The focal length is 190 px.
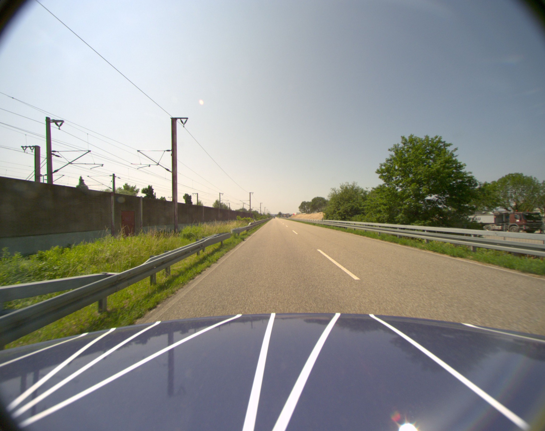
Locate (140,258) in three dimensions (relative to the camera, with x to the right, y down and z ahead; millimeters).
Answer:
(-4865, 1493, 6996)

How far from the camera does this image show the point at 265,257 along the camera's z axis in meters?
7.95

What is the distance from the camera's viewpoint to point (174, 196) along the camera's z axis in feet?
61.9

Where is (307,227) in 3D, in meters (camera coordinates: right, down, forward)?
(4.14, 1.21, 23.26)

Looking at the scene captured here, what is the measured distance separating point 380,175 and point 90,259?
18.8 metres

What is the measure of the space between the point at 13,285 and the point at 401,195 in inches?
750

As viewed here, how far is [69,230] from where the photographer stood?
30.1 feet

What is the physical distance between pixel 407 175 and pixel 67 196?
20932mm

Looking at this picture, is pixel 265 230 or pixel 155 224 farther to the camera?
pixel 265 230

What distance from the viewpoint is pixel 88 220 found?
10.1 m

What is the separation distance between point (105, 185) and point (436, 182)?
40238 millimetres

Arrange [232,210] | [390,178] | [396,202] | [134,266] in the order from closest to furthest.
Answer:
[134,266]
[396,202]
[390,178]
[232,210]

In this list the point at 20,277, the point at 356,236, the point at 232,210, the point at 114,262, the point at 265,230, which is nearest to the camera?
the point at 20,277

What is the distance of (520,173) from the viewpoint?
4117cm

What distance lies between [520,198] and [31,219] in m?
70.7

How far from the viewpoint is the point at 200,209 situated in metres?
25.4

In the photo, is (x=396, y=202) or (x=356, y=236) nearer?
(x=356, y=236)

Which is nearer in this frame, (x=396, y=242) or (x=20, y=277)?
(x=20, y=277)

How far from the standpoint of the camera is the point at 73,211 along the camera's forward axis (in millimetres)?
9401

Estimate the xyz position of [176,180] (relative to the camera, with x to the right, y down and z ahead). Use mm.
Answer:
(-9694, -3761, 19218)

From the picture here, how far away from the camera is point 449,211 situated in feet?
47.1

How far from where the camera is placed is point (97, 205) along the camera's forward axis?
10.6 m

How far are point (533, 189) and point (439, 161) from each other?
47.6 m
